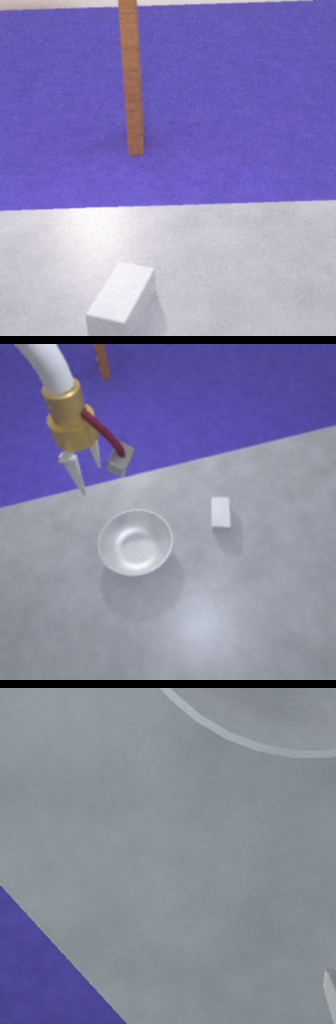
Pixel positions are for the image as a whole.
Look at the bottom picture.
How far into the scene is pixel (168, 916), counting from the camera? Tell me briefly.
The camera is 26 cm from pixel (168, 916).
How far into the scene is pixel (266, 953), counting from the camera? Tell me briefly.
The camera is 27 cm from pixel (266, 953).
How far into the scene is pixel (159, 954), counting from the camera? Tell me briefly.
The camera is 27 cm from pixel (159, 954).
